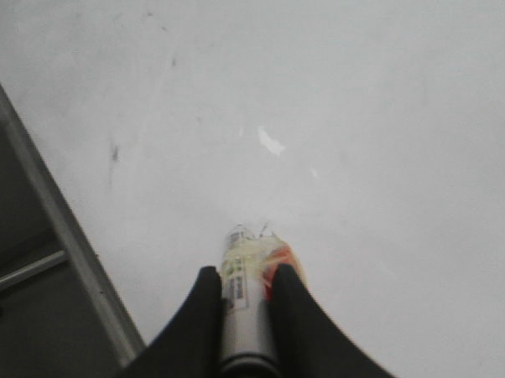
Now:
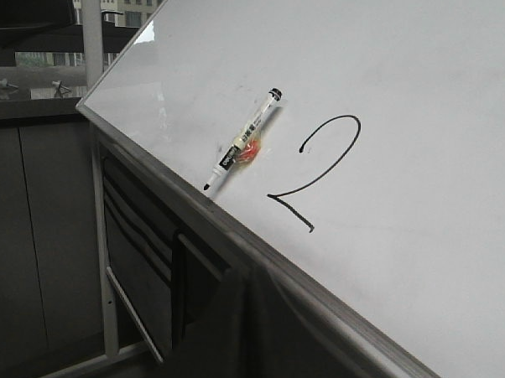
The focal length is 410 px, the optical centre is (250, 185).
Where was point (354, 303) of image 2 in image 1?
out of view
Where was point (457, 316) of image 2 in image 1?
out of view
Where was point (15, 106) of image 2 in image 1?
out of view
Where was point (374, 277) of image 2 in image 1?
out of view
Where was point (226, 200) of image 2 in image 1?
[125, 275]
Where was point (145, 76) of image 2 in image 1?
out of view
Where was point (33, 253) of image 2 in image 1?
out of view
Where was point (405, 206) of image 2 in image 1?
out of view
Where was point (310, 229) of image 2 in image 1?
out of view
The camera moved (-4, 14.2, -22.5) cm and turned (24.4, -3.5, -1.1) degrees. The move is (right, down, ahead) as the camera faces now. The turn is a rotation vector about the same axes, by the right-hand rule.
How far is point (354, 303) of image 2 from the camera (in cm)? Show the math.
In image 1: out of view, so can't triangulate
Depth: about 29.7 cm
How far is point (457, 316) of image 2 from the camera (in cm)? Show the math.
In image 1: out of view, so can't triangulate
Depth: about 25.3 cm
